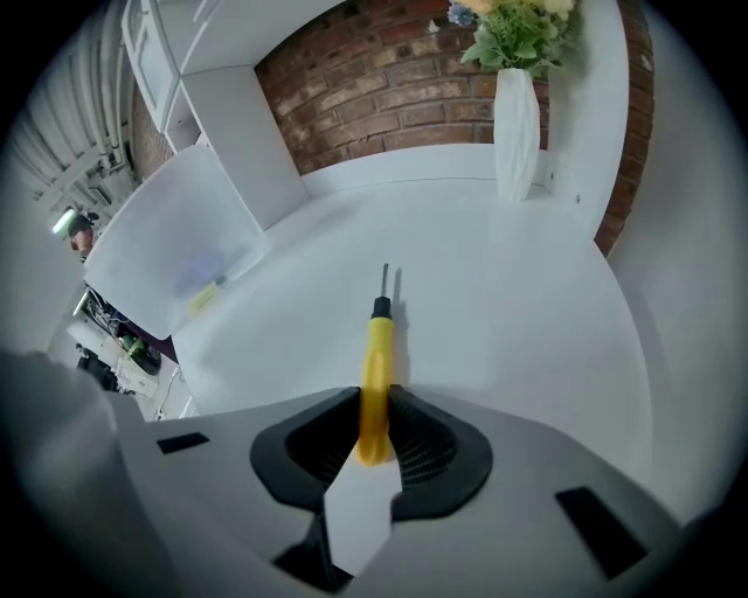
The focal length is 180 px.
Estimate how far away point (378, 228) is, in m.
0.26
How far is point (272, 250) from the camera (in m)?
0.32
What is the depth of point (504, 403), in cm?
8.9
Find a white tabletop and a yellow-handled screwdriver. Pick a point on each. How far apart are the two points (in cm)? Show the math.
White tabletop: at (514, 314), depth ~ 12.3 cm
Yellow-handled screwdriver: at (378, 349), depth ~ 12.1 cm
Difference across the image ~ 11.4 cm
Depth difference = 12.3 - 12.1 = 0.2 cm
Straight-line distance = sqrt(difference across the image**2 + depth difference**2) = sqrt(11.4**2 + 0.2**2) = 11.4 cm
